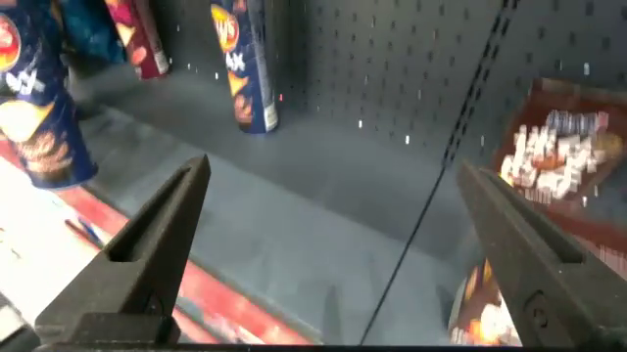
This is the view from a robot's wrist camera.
Question: distance camera the spot at pixel (53,321)
Reply in plain English.
Answer: 0.062 m, roughly.

Question: Estimate the camera's range to the spot at pixel (458,285). Reply in plain English.
Answer: 0.308 m.

Question: Which of the spot at pixel (107,262) and the spot at pixel (406,155) is at the greater distance from the camera? Reply in plain English.
Answer: The spot at pixel (406,155), I'd say.

Question: Identify the one closer to the camera: the spot at pixel (102,16) or the spot at pixel (452,202). Reply in plain English.
Answer: The spot at pixel (452,202) is closest.

Question: How far away does the spot at pixel (388,223) sit from the point where this was shot? Reply in plain English.
Answer: Roughly 0.356 m from the viewpoint.

Question: Work out how far the spot at pixel (388,223) is from the spot at pixel (452,202). Reply in plain English.
Answer: Approximately 0.081 m.

Question: How far would I have to move to get from the spot at pixel (458,285) to the spot at pixel (406,155) in a straight line? Reply in plain English.
Answer: 0.174 m or so.

